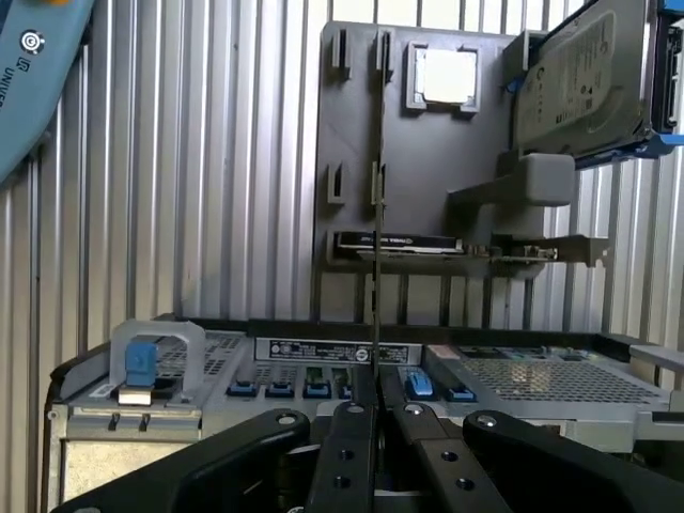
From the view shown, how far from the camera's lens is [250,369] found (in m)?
0.316

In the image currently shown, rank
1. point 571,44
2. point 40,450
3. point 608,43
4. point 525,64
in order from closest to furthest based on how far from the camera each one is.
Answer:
point 608,43, point 571,44, point 525,64, point 40,450

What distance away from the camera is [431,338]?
369 mm

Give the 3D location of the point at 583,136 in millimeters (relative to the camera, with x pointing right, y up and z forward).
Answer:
(162, 84, 279)

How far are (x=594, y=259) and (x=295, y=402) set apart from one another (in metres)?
0.202

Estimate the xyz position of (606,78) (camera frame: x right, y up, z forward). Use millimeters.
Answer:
(165, 114, 259)

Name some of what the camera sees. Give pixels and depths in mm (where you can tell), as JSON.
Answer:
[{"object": "hard drive", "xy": [589, 75], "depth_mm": 274}, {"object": "ram", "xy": [375, 278]}]

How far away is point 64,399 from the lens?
0.203 meters

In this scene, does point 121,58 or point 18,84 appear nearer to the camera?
point 18,84

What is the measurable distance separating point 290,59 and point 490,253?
237 millimetres

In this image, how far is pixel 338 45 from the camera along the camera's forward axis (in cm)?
34.4

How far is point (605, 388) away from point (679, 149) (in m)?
0.275

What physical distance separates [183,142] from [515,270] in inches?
12.62

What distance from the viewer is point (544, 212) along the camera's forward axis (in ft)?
1.275

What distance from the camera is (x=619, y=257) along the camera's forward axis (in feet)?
1.308

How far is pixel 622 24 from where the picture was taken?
248 millimetres

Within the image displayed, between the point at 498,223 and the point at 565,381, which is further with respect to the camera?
the point at 498,223

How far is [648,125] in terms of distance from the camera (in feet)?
0.758
